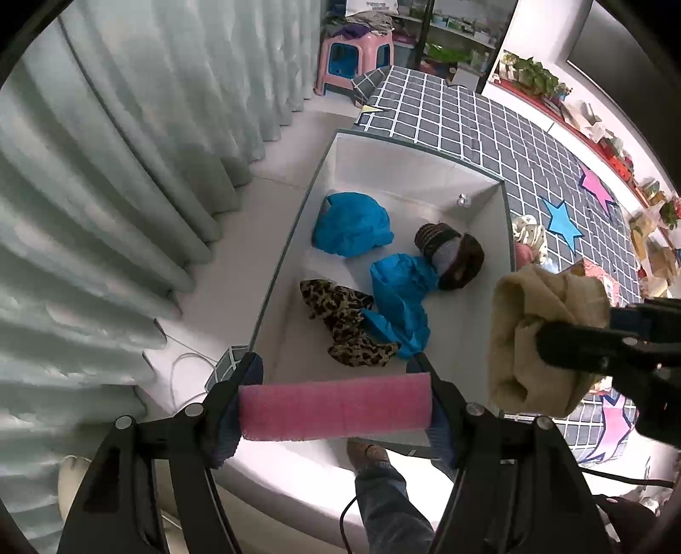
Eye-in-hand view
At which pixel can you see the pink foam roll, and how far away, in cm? [336, 411], 8.0 centimetres
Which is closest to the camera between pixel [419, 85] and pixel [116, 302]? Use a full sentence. Of pixel [419, 85] and pixel [116, 302], the shallower in depth is pixel [419, 85].
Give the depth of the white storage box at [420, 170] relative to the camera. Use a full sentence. Measured from the camera, the white storage box at [420, 170] is 27.0 centimetres away.
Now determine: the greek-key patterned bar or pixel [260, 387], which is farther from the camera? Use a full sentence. I can't see the greek-key patterned bar here.
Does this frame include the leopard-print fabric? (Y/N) Y
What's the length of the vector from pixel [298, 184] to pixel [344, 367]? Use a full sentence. Measured point to point, pixel [298, 184] and pixel [344, 367] are 91.2 centimetres apart.
